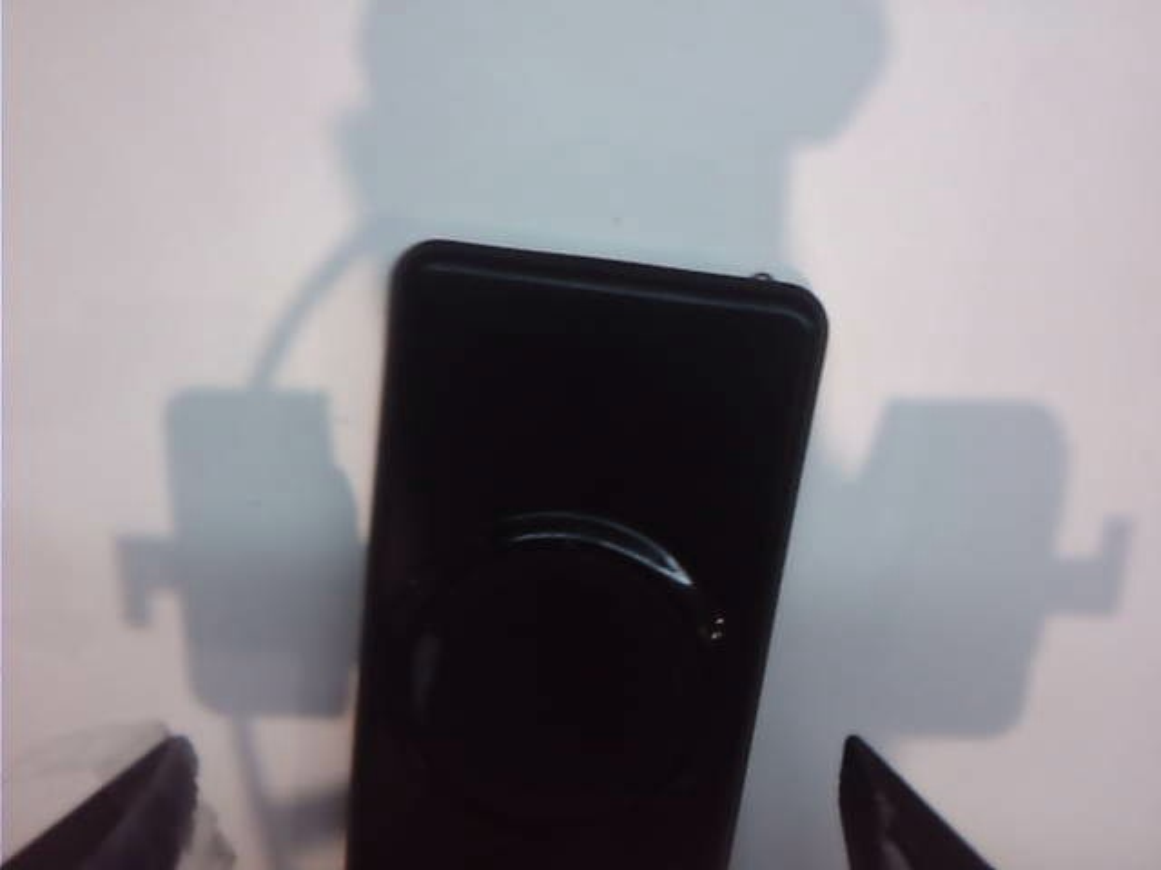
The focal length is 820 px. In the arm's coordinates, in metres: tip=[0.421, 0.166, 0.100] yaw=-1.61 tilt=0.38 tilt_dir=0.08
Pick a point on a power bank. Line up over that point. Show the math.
Power bank: pixel (581, 580)
Spot straight below the gripper: (552, 615)
Offset right in the image ~ 0.005 m
Offset up in the image ~ 0.006 m
Image right, in the arm's axes = (cos(yaw), sin(yaw)) = (cos(-1.61), sin(-1.61)) = (-0.039, -0.999)
Image up, in the arm's axes = (-sin(yaw), cos(yaw)) = (0.999, -0.039)
Move = offset right * image right + offset up * image up = 0.005 * (-0.039, -0.999) + 0.006 * (0.999, -0.039) = (0.006, -0.005) m
Target = tip + move = (0.421, 0.166) + (0.006, -0.005) = (0.427, 0.161) m
Length of the move = sqrt(0.006**2 + (-0.005)**2) = 0.008 m
Lined up before the move (within 0.02 m)? 0.008 < 0.02, so yes
